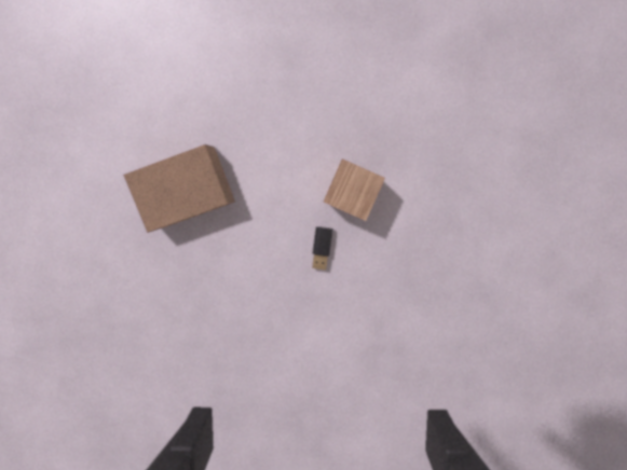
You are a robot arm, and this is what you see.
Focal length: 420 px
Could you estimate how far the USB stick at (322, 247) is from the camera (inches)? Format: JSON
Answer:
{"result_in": 13.6}
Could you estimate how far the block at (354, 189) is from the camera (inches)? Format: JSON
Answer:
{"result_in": 12.3}
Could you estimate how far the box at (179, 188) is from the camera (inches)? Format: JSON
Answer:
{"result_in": 12.8}
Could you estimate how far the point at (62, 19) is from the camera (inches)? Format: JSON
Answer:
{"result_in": 13.3}
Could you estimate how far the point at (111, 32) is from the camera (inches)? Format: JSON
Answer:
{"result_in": 13.3}
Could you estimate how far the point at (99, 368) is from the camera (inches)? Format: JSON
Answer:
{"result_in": 14.9}
